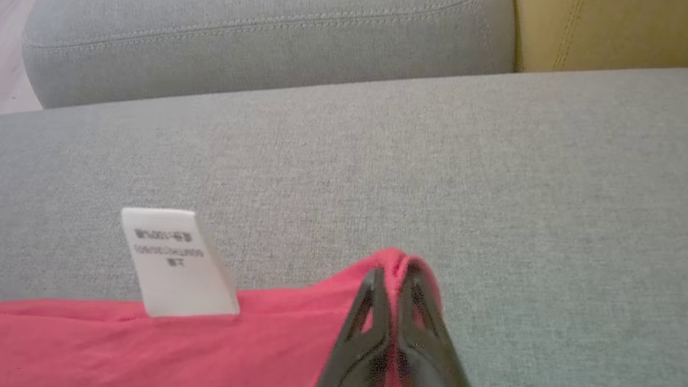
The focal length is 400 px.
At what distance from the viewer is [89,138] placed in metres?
0.30

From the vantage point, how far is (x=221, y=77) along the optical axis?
45.0 centimetres

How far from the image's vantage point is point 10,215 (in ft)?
0.89

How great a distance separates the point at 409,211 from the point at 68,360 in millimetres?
173

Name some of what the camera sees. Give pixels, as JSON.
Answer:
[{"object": "white label", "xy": [178, 260]}]

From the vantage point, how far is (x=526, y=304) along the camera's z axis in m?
0.18

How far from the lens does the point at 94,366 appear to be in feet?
0.60

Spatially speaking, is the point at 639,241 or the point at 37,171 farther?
the point at 37,171

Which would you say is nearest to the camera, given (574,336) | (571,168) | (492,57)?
(574,336)

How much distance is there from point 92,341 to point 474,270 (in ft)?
0.58

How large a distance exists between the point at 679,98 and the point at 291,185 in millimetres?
252

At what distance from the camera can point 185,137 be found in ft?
0.95

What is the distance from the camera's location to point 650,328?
0.16 metres

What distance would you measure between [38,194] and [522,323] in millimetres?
300

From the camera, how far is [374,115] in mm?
270

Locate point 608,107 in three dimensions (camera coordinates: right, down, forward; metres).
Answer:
(0.165, -0.054, 0.239)

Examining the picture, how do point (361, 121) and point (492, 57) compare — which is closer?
point (361, 121)

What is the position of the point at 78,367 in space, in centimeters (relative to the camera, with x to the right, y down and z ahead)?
(-11.6, 7.7, 18.3)
